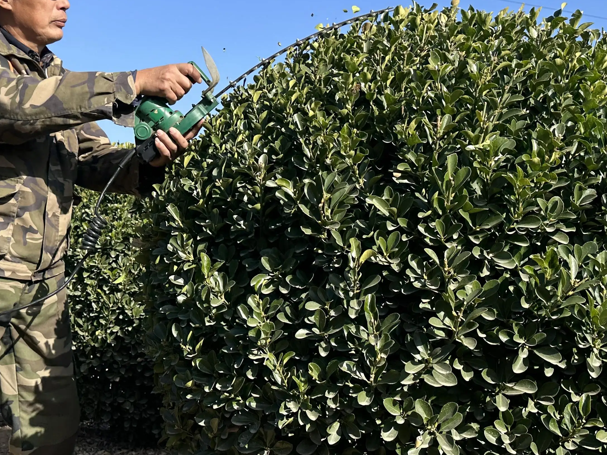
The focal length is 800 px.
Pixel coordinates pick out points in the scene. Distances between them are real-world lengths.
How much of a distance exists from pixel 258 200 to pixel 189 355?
2.17 feet

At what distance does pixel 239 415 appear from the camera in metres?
3.04

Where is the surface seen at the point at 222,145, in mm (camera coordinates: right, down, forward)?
(-335, -339, 3271)

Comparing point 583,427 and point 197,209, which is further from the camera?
point 197,209

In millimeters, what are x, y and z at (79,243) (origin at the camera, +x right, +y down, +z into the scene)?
(-1837, 129, 6507)

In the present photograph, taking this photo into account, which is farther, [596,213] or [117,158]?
[117,158]

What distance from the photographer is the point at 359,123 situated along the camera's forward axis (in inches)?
123

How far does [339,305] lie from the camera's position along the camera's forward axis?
2863 mm

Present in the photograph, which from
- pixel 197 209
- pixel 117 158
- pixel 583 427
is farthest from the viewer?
pixel 117 158

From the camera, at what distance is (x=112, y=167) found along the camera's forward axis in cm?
411

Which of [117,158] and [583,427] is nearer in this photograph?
[583,427]

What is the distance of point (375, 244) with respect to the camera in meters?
2.85

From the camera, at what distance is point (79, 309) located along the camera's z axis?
21.0ft

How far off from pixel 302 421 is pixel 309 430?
0.28ft

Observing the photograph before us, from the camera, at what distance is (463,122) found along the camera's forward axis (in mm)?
2974

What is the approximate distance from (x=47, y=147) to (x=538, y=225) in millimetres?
2433

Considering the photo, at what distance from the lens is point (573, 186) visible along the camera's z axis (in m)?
2.89

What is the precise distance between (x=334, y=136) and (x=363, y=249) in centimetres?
45

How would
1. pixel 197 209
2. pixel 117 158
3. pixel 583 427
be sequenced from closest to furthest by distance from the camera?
pixel 583 427
pixel 197 209
pixel 117 158

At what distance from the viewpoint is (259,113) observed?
3.28 metres

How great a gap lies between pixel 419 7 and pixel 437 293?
1.44 meters

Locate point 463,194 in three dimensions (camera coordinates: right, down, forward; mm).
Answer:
(554, -116, 2803)

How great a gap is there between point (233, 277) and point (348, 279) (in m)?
0.51
